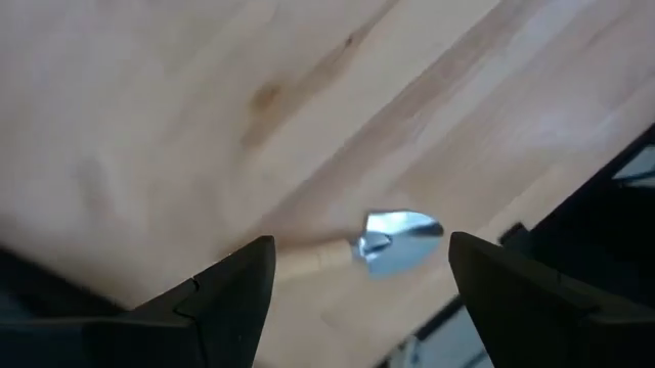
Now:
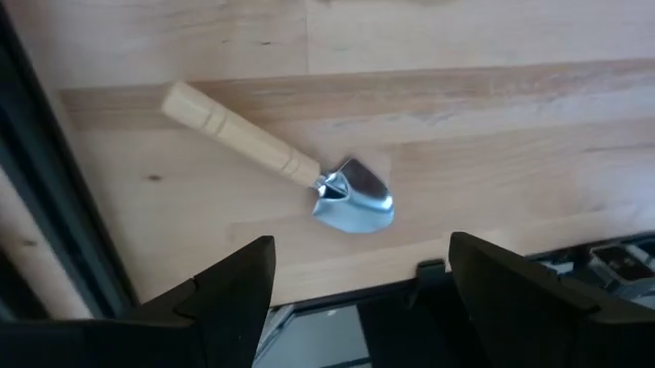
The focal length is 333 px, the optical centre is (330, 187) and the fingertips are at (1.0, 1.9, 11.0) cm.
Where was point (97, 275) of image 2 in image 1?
out of view
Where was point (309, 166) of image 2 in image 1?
[338, 248]
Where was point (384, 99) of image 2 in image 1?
[360, 161]
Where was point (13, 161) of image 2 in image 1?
out of view
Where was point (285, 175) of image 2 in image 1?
[325, 267]
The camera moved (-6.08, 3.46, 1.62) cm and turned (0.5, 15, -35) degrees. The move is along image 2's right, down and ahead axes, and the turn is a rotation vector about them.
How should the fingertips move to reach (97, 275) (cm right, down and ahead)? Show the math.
In image 1: out of view, so can't triangulate
Depth by eye ~ 19.4 cm
Right of the camera ~ -13.8 cm
Down from the camera ~ 5.2 cm
Offset = (right, down, depth) - fingertips = (-13.8, 5.2, 19.4) - (1.0, 1.9, 11.0) = (-14.8, 3.3, 8.4) cm
If I closed now, would that point be between the fingertips? no
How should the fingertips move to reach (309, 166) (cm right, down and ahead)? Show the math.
In image 1: (338, 248)
Lens distortion: small
Corrected for the turn = (338, 248) rotated by (-0.5, -15, 35) degrees = (215, 220)
Disparity in x = 215 - 309 = -94 px
Pixels from centre = 215 - 330 = -115 px
Depth = (focal length * move right - pixels from centre * move ahead) / disparity = (333 * (-6.08) - (-115) * 1.62) / (-94) = (-2024.64 - (-186.3)) / (-94) = -1838.34 / (-94) = 19.6 cm
Right of the camera = (x - centre x) * depth / focal length = (309 - 330) * 19.6 / 333 = -1.2 cm
Down from the camera = (y - centre y) * depth / focal length = (166 - 187) * 19.6 / 333 = -1.2 cm
Offset = (right, down, depth) - fingertips = (-1.2, -1.2, 19.6) - (1.0, 1.9, 11.0) = (-2.2, -3.1, 8.6) cm
If I closed now, would that point be between the fingertips? no
